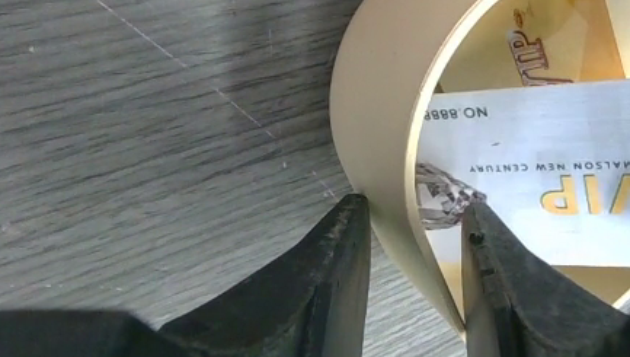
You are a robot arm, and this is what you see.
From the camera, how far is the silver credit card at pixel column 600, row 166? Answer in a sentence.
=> Seen from the camera, the silver credit card at pixel column 600, row 166 lies at a depth of 5.1 in.
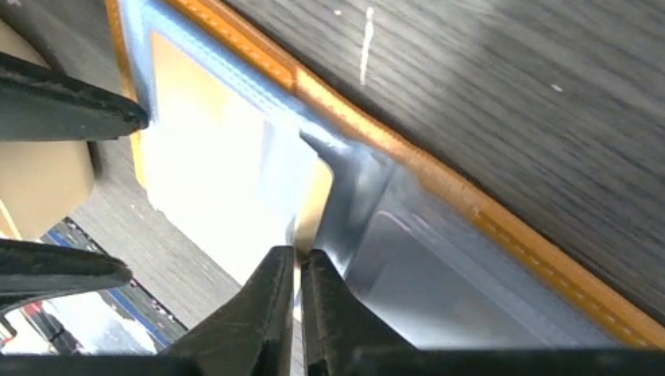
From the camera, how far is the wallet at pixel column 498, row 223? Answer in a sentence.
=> Seen from the camera, the wallet at pixel column 498, row 223 lies at a depth of 4.1 in.
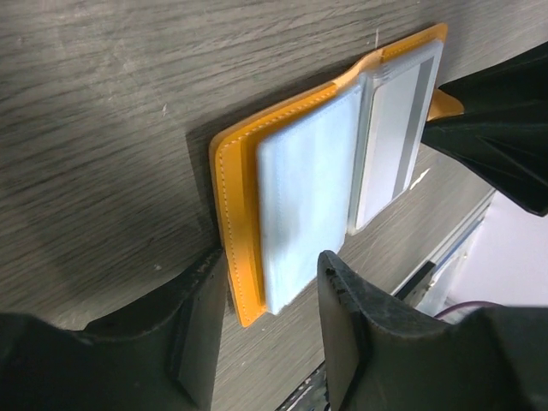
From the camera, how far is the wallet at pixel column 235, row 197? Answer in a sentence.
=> Seen from the camera, the wallet at pixel column 235, row 197 lies at a depth of 5.1 in.
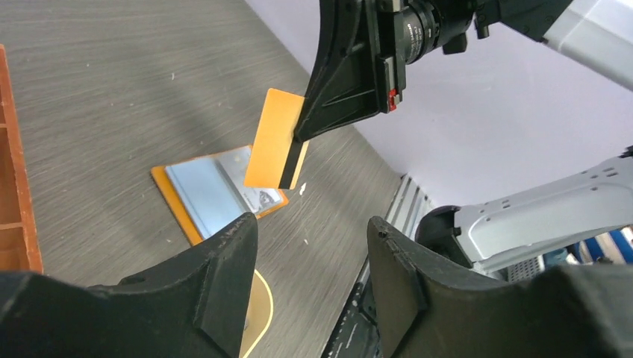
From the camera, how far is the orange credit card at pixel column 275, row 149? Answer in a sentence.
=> Seen from the camera, the orange credit card at pixel column 275, row 149 lies at a depth of 10.8 in.
